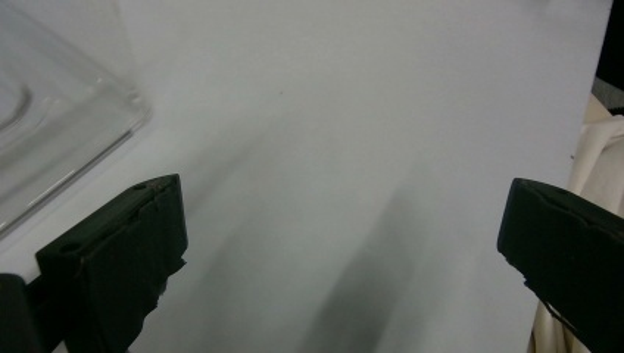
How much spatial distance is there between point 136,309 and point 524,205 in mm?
92

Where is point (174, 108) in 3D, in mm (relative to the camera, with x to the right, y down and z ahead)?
(-60, -30, 139)

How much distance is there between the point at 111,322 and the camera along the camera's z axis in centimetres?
5.8

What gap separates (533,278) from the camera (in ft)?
0.251

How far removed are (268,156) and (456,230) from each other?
0.093 meters

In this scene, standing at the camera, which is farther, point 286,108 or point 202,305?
point 286,108

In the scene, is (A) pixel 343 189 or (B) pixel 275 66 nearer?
(A) pixel 343 189

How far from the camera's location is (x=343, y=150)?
0.151 meters

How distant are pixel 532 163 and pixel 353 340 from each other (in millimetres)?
142

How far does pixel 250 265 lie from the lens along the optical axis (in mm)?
119

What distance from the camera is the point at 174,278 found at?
111mm

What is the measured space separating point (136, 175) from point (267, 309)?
0.071 m

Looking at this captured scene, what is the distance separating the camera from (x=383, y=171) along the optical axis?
0.498ft

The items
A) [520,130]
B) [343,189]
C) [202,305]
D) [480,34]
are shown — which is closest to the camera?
[202,305]

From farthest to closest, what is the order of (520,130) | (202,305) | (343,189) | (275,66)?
(520,130) → (275,66) → (343,189) → (202,305)

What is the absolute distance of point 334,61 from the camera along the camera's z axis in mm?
176

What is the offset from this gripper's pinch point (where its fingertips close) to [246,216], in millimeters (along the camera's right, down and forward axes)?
(-36, 8, 13)

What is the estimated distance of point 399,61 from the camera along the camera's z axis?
7.44 inches

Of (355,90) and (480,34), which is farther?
(480,34)

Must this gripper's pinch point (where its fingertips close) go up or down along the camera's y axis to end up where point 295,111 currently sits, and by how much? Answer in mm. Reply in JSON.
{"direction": "up", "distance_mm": 39}

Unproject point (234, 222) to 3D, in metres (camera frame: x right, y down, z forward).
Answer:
(-0.030, 0.018, 0.124)

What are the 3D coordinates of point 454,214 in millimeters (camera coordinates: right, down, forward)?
(67, 18, 151)

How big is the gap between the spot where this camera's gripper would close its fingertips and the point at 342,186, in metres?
0.030

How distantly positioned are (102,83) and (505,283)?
0.198m

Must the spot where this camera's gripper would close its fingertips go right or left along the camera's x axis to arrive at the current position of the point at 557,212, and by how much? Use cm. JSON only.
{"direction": "right", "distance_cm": 4.5}

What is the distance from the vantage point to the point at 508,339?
13.1 centimetres

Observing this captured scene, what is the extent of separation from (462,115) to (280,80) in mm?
105
